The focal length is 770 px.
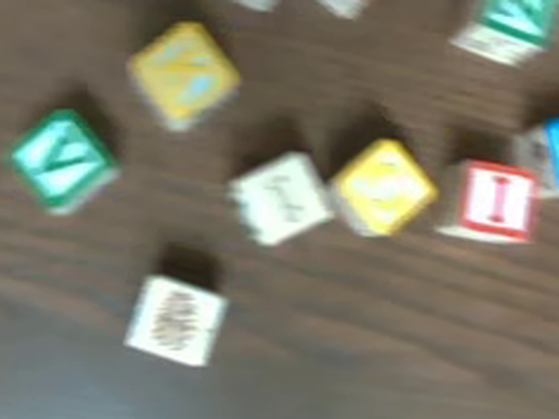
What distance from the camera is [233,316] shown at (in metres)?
0.337

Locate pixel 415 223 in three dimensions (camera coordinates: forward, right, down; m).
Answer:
(0.353, 0.061, 0.007)

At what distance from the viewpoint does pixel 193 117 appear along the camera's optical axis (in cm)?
32.6

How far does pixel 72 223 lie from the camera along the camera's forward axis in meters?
0.330

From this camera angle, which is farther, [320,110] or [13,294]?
[320,110]

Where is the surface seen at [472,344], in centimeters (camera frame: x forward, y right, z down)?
(35.3, 8.7, 6.2)

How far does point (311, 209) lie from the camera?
0.315 meters

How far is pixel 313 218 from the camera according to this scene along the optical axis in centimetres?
31.5

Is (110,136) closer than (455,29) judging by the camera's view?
Yes

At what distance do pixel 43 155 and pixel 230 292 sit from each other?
0.099 meters

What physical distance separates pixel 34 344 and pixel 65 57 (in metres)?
0.125

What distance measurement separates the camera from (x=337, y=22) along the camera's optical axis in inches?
13.94

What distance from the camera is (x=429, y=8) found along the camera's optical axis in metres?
0.361

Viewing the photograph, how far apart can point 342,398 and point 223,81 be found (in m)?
0.148

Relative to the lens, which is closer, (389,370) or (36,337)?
(36,337)

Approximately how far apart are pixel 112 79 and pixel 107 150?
31 millimetres

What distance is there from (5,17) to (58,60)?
0.029 meters

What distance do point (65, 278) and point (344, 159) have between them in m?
0.134

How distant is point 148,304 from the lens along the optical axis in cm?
30.3

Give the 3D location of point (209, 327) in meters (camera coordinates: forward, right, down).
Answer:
(0.306, -0.028, 0.048)

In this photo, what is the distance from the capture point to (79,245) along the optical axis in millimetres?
330
